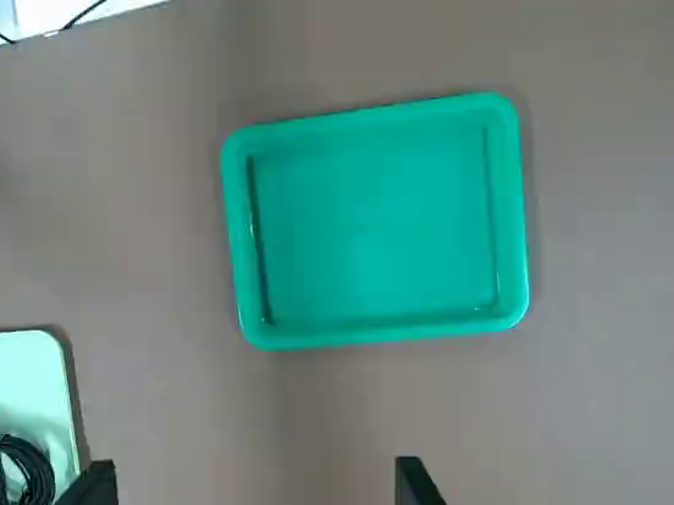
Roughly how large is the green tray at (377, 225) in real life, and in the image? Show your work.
True span ≈ 33.6 cm
Opposite edges: (230, 240), (522, 208)
Span in pixels = √((522 - 230)² + (240 - 208)²) = 294 px
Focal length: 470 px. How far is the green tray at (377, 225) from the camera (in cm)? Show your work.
Depth = focal length × true span / span in pixels = 470 × 33.6 / 294 = 53.7 cm
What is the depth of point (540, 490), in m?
0.572
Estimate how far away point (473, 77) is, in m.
0.535
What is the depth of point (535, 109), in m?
0.529
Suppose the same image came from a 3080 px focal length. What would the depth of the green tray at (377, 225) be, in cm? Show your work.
Depth = focal length × true span / span in pixels = 3080 × 33.6 / 294 = 352.0 cm
